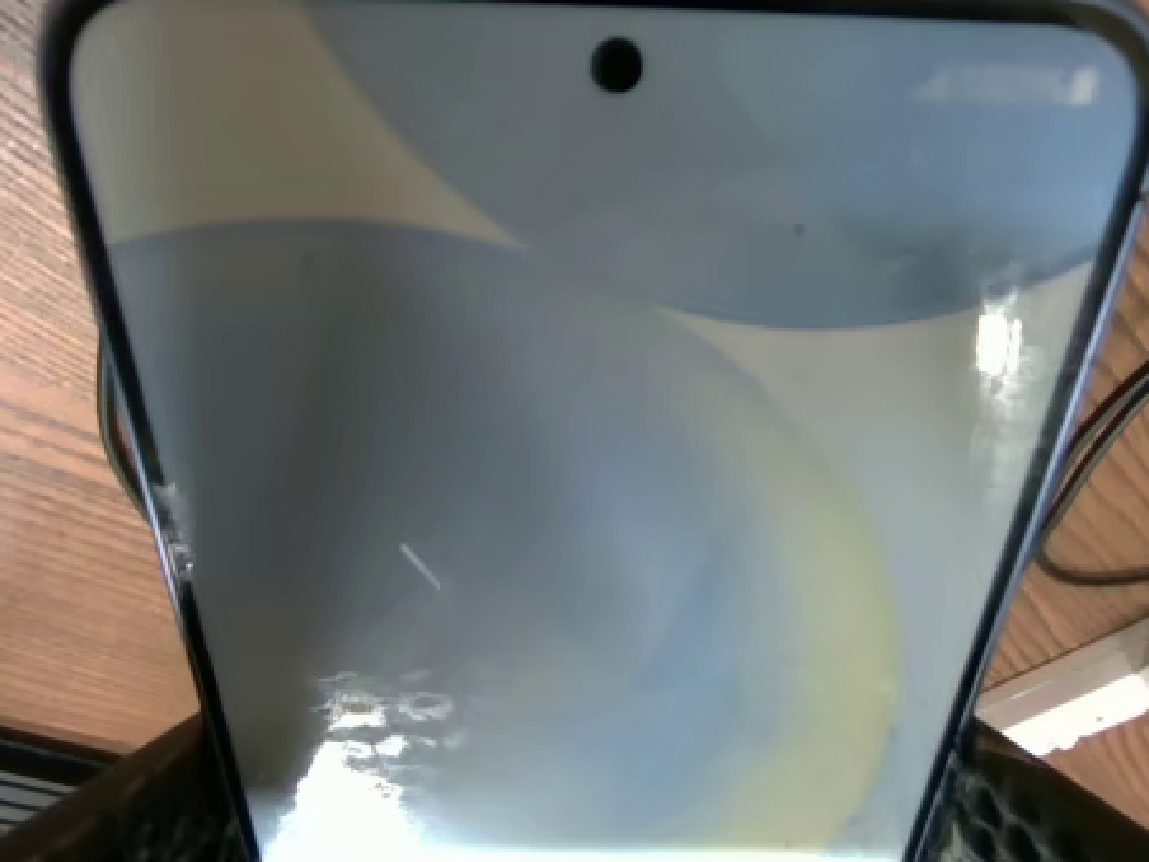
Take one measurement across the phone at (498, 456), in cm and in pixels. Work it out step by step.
True size ~ 7.5 cm
Edge pixels: (138, 456), (1056, 456)
Apparent size = 1056 - 138 = 918 px
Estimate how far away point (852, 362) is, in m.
0.064
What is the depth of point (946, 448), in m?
0.068
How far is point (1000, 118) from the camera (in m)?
0.055
